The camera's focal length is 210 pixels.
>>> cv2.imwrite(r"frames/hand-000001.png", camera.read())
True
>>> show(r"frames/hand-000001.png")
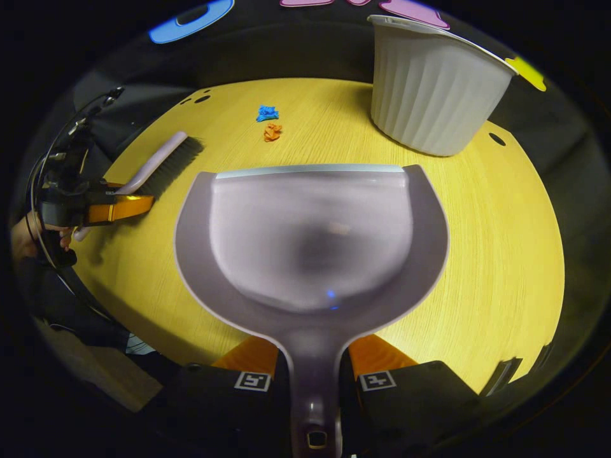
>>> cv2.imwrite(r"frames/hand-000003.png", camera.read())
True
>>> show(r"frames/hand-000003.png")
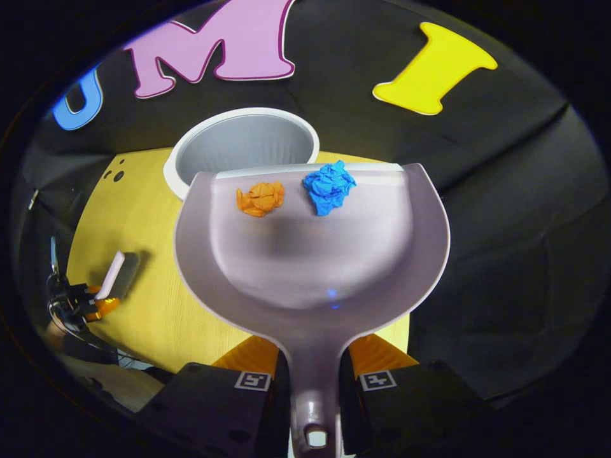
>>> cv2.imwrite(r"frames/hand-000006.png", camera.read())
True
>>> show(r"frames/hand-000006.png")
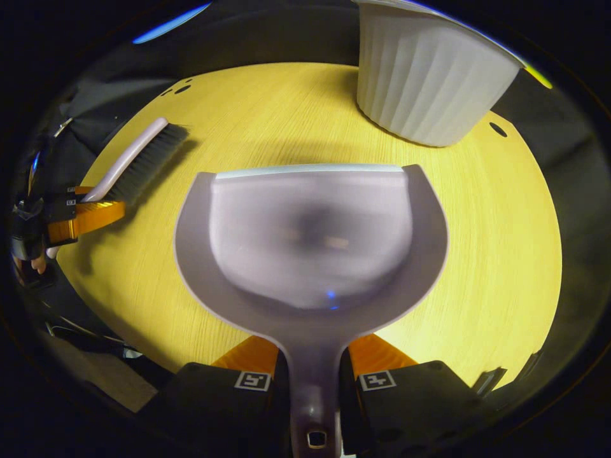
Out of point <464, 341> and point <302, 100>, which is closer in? Point <464, 341>
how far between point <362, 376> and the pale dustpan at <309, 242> Roughly 0.125m
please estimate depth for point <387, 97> Roughly 0.194m
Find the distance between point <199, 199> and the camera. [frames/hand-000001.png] Roughly 0.168m
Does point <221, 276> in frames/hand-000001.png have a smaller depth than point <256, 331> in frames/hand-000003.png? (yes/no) No
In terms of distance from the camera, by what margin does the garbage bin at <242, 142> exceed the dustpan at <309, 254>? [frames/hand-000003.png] Roughly 0.210m
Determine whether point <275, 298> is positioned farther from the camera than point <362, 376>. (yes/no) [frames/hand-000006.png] Yes
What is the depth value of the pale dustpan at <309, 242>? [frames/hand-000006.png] Roughly 0.172m
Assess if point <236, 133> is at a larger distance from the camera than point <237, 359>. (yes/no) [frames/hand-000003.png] Yes
